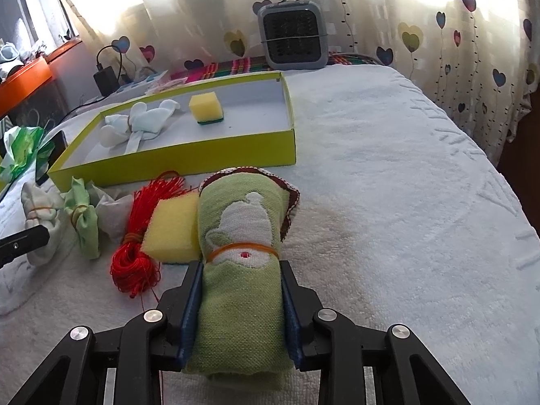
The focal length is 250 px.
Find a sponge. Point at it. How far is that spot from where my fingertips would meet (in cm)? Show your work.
Where the fingertips would meet: pixel (238, 273), depth ~ 12.9 cm
Sponge: pixel (205, 107), depth ~ 25.6 cm
Ahead = object depth - fingertip depth = 25.6 - 12.9 = 12.7 cm
Right of the fingertips ~ -3.4 cm
Down from the fingertips ~ -14.2 cm
Total distance = sqrt(ahead**2 + right**2 + down**2) = sqrt(12.7**2 + (-3.4)**2 + (-14.2)**2) = 19.4 cm
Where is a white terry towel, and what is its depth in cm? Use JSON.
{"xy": [380, 192], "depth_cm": 16.3}
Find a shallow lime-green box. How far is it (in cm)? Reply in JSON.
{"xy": [173, 162], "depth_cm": 20.9}
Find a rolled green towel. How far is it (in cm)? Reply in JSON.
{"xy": [242, 266], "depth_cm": 9.9}
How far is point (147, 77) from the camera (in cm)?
51.1
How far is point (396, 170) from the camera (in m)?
0.175
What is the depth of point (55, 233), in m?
0.184
